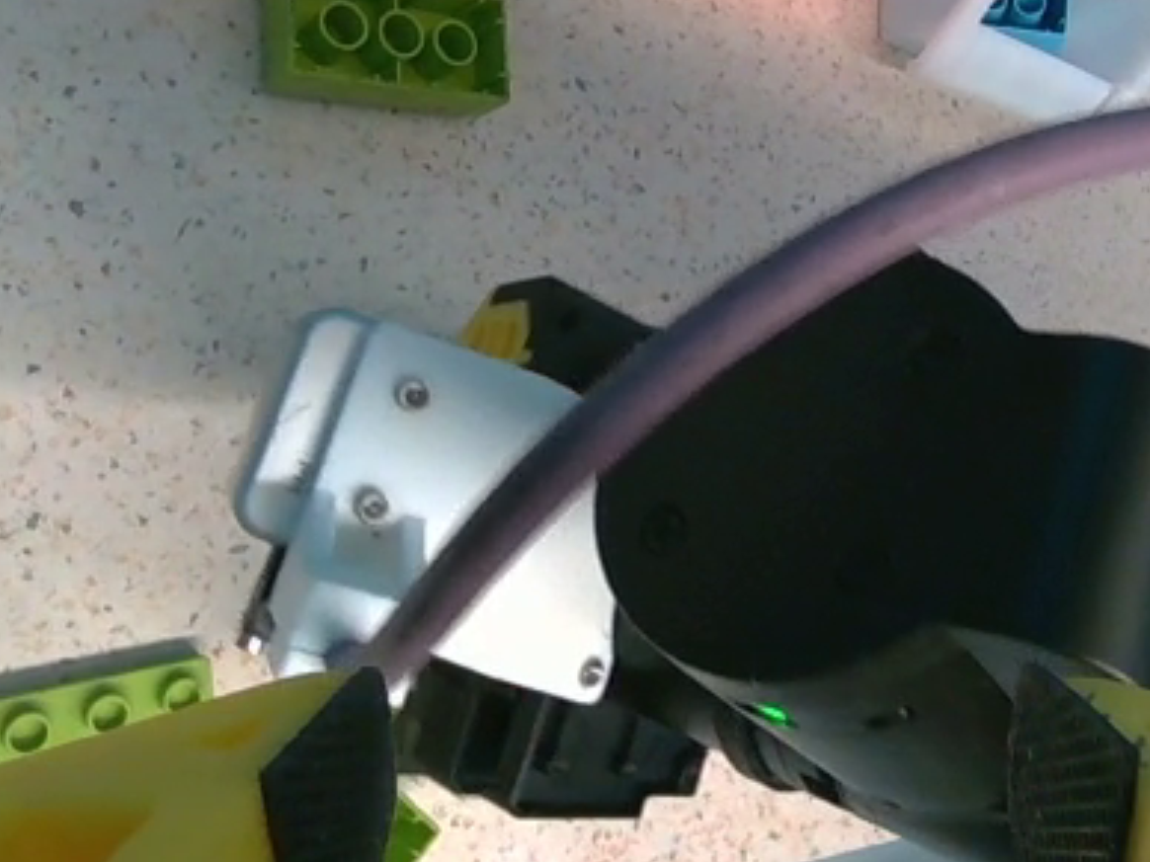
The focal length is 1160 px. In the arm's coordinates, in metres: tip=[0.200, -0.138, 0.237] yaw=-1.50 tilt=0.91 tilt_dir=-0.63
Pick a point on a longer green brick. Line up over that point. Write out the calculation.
Longer green brick: pixel (386, 37)
Going straight down, the gripper lands at: (257, 627)
Gap right in the image ≈ 0.062 m
Gap up in the image ≈ 0.148 m
Image right, in the arm's axes = (cos(yaw), sin(yaw)) = (cos(-1.50), sin(-1.50)) = (0.071, -0.997)
Image up, in the arm's axes = (-sin(yaw), cos(yaw)) = (0.997, 0.071)
Move = gap right * image right + gap up * image up = 0.062 * (0.071, -0.997) + 0.148 * (0.997, 0.071) = (0.152, -0.051) m
Target = tip + move = (0.200, -0.138) + (0.152, -0.051) = (0.352, -0.189) m
Distance to move = sqrt(0.152^2 + (-0.051)^2) = 0.160 m
Already lined up (within 0.02 m)? 0.160 >= 0.02, so no
